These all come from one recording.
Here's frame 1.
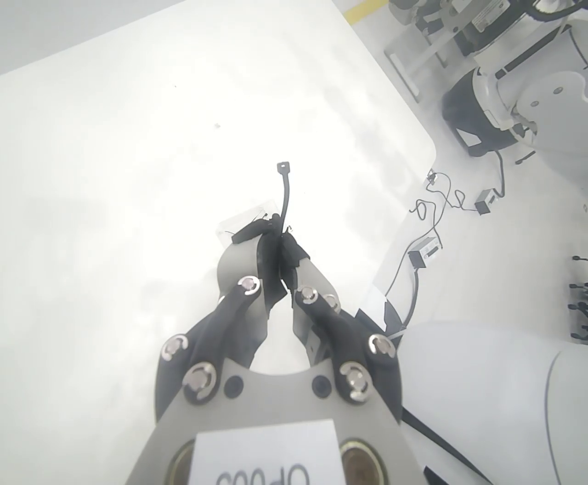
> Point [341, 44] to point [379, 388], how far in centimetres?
68.2
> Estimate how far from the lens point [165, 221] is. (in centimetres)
28.9
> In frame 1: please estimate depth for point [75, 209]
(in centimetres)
25.3
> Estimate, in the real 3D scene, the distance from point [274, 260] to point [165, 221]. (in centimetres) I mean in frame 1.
23.6
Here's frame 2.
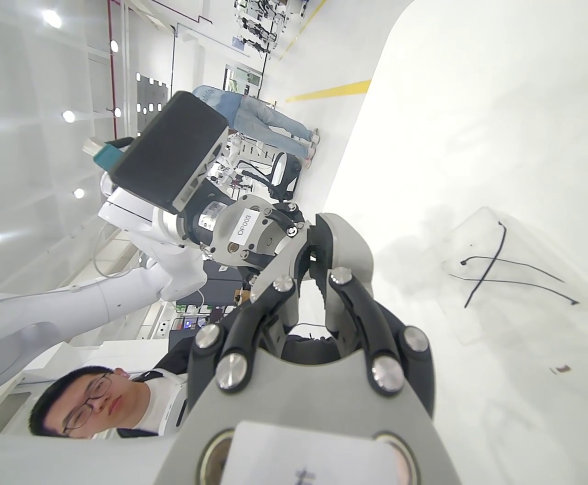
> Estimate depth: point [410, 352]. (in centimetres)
6.4
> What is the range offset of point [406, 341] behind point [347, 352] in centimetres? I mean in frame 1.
31.8
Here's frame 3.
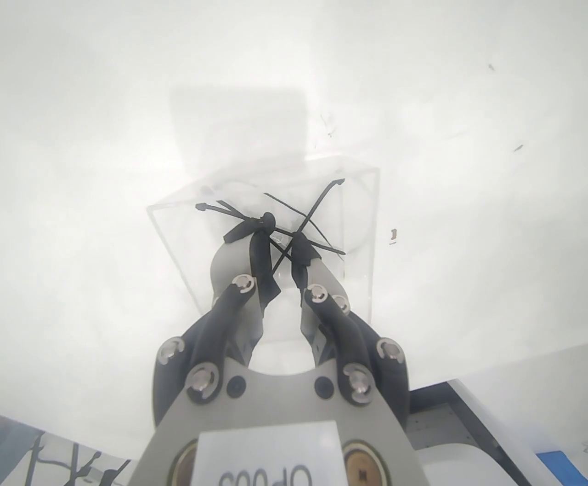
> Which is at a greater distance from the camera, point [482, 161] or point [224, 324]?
point [482, 161]
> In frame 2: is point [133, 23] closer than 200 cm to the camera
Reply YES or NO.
NO.
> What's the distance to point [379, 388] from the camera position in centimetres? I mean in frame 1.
6.3
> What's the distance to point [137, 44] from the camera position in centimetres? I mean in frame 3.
9.2
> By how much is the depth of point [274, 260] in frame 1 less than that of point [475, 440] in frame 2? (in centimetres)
6.6
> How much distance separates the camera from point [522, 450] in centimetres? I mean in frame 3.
26.4
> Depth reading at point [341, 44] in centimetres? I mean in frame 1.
49.2
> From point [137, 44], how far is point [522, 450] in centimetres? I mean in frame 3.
54.6
